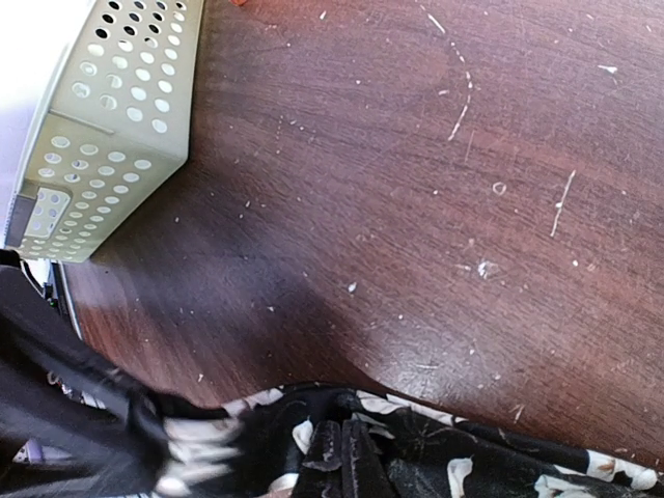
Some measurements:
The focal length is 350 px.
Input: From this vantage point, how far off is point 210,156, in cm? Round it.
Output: Looks like 17 centimetres.
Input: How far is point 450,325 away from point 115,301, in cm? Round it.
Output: Around 22 centimetres.
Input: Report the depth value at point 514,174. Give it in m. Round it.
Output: Estimated at 0.08 metres.
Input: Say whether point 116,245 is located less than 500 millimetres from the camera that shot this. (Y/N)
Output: Y
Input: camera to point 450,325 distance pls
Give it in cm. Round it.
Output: Approximately 9 centimetres.
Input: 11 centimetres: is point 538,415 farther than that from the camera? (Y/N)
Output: N
